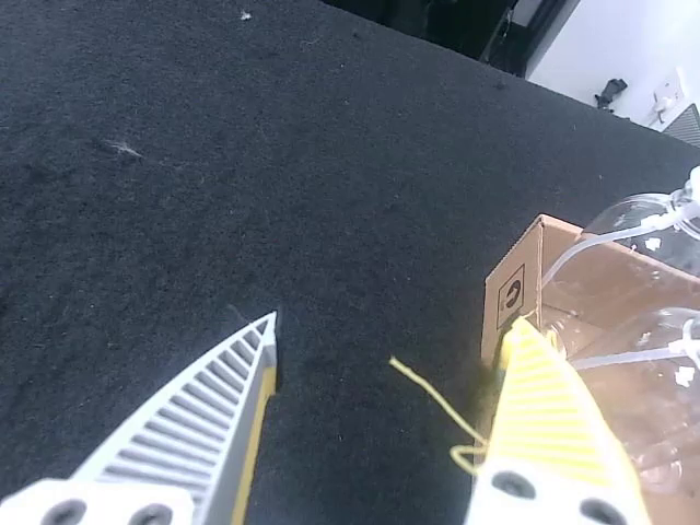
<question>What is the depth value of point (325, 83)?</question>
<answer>Close to 30.9 cm.</answer>
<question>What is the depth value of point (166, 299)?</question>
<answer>Close to 20.3 cm.</answer>
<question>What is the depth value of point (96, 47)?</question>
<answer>Close to 27.4 cm.</answer>
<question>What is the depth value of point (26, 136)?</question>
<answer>Close to 22.9 cm.</answer>
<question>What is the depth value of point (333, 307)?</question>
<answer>Close to 22.0 cm.</answer>
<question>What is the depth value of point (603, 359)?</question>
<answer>Close to 15.3 cm.</answer>
